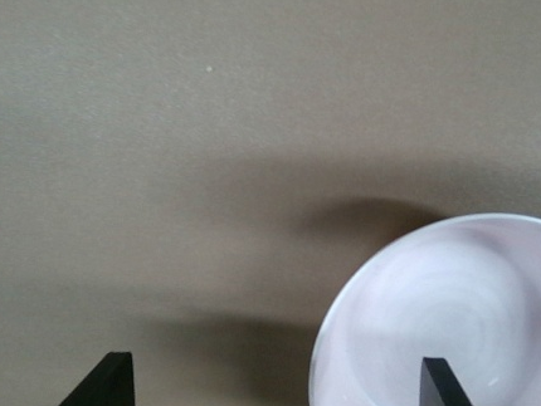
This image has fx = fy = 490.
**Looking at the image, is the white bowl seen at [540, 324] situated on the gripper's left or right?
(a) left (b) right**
(b) right

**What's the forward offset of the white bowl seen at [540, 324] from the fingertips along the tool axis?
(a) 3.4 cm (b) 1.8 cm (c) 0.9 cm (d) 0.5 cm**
(a) 3.4 cm

